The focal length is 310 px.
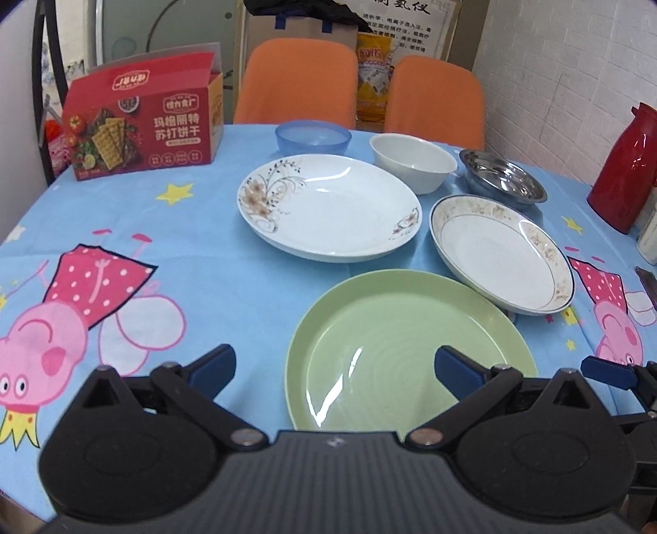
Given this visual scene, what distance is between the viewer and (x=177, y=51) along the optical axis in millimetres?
293

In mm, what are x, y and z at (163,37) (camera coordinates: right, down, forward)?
(-820, -1096, 922)

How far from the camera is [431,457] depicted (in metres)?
0.052

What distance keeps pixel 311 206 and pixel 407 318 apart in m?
0.159

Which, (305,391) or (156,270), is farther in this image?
(156,270)

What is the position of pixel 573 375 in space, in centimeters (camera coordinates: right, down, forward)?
(7.6, 3.3, 7.4)

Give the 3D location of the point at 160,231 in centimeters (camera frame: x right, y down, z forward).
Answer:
(-17.5, -4.1, 26.2)

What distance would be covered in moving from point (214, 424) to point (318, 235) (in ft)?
0.767

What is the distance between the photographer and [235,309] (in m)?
0.216

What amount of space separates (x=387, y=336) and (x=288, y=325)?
2.82 inches

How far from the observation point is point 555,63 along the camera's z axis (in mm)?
624

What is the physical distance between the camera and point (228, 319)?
20.8cm

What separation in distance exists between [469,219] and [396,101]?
0.701m

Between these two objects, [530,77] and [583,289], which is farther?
[530,77]

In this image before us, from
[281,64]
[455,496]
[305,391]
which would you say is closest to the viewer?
[455,496]

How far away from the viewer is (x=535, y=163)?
2.714ft

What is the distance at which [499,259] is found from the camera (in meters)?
0.302

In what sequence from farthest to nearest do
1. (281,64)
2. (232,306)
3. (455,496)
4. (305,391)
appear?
(281,64) > (232,306) > (305,391) > (455,496)

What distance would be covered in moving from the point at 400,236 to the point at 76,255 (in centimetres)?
32.2

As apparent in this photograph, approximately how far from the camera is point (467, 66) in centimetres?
112.2

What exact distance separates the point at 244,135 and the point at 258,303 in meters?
0.342

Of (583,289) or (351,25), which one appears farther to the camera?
(351,25)

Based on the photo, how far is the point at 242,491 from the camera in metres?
0.042
